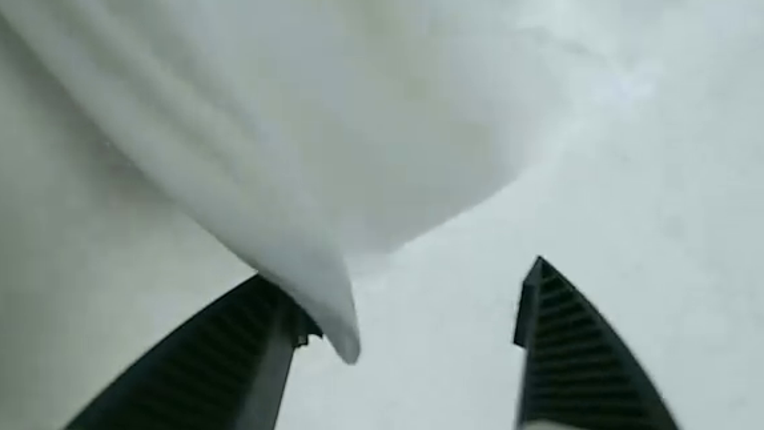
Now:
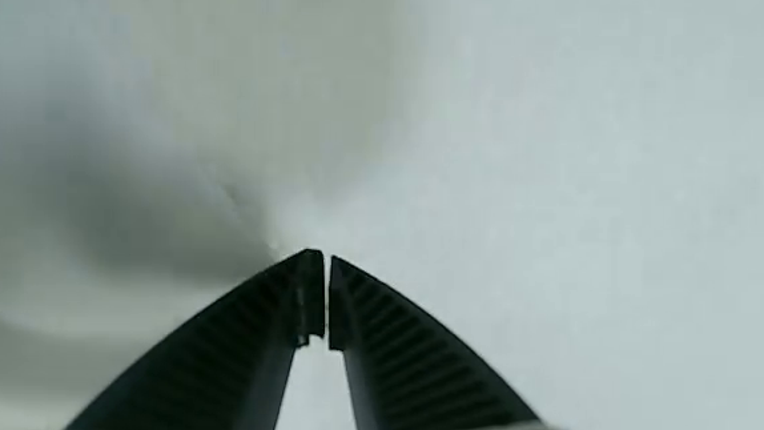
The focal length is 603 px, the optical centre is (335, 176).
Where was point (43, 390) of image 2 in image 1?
[428, 29]
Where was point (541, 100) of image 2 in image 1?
out of view
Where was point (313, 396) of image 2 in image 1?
[677, 49]
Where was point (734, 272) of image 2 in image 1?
out of view
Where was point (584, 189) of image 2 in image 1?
out of view
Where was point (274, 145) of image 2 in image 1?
out of view
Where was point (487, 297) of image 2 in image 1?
out of view
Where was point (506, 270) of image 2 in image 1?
out of view
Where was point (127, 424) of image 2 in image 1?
on the gripper
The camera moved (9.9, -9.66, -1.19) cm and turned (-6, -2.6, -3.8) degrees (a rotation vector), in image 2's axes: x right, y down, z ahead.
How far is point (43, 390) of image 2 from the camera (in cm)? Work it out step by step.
Same point in image 1: (428, 29)
Lens distortion: small
Corrected for the turn = (428, 29) rotated by (6, 2.6, 3.8) degrees = (472, -34)
Parallax in x = 472 - 43 = 429 px
Pixels from centre = 472 - 335 = 137 px
Depth = (focal length * move right - pixels from centre * move ahead) / parallax = (603 * 9.9 - 137 * (-1.19)) / 429 = (5969.7 - (-163.03)) / 429 = 6132.73 / 429 = 14.3 cm
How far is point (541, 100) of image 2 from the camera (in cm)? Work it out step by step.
Same point in image 1: out of view, so can't triangulate
Depth by eye ~ 13.9 cm
